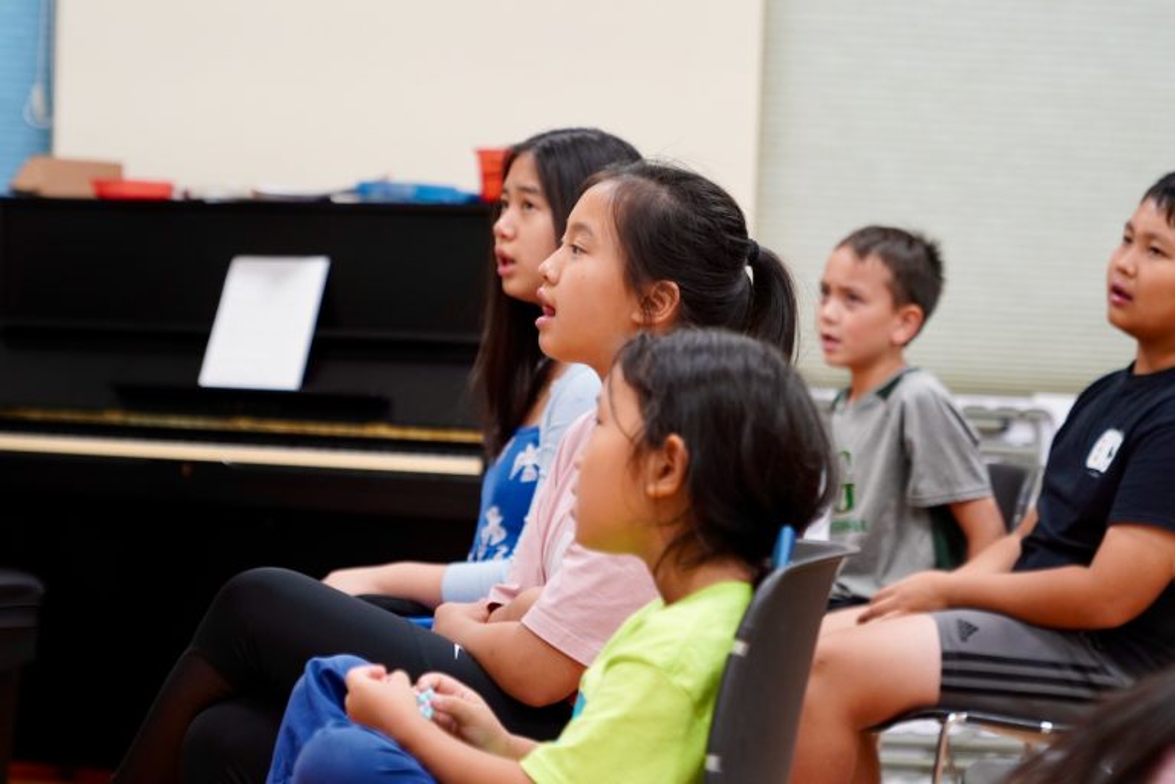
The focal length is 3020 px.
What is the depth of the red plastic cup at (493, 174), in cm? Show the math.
Edge pixels: (491, 147), (491, 202)
Physical span ≈ 12.4 cm
Span in pixels = 202 - 147 = 55 px
Distance = focal length × physical span / span in pixels = 3020 × 12.4 / 55 = 680.9 cm
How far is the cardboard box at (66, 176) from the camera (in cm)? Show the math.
Edge pixels: (18, 170), (122, 178)
Physical span ≈ 26.0 cm
Span in pixels = √((122 - 18)² + (178 - 170)²) = 104 px
Distance = focal length × physical span / span in pixels = 3020 × 26.0 / 104 = 755.0 cm
